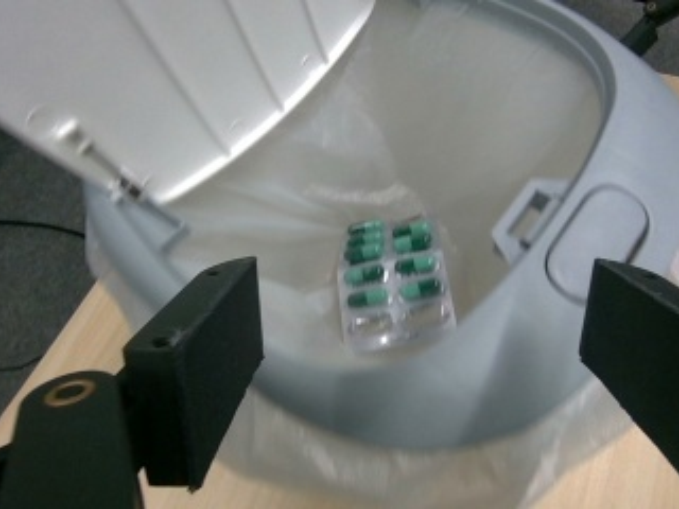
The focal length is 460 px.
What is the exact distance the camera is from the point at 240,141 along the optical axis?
201 mm

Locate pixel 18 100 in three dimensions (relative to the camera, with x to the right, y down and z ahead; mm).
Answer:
(-88, -42, 135)

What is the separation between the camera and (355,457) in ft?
0.425

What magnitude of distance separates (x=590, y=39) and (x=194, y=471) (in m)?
0.187

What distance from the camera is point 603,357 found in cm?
8.8

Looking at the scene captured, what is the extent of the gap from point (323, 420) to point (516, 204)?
89 millimetres

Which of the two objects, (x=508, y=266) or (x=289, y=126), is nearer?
(x=508, y=266)

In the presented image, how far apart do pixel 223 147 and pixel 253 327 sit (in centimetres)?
12.1

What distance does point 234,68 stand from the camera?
0.600 ft

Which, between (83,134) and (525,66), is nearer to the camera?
(83,134)

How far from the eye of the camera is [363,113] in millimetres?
237

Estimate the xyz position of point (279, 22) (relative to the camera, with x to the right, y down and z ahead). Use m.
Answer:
(-0.024, -0.094, 0.188)

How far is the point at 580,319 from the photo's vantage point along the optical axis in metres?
0.123

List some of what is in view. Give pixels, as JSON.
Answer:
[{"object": "clear plastic liner", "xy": [463, 117]}]

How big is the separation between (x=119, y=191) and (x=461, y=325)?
0.123 metres

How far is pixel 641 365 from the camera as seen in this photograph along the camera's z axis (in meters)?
0.077

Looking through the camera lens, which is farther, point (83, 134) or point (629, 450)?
point (629, 450)

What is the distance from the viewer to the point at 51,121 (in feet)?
0.472
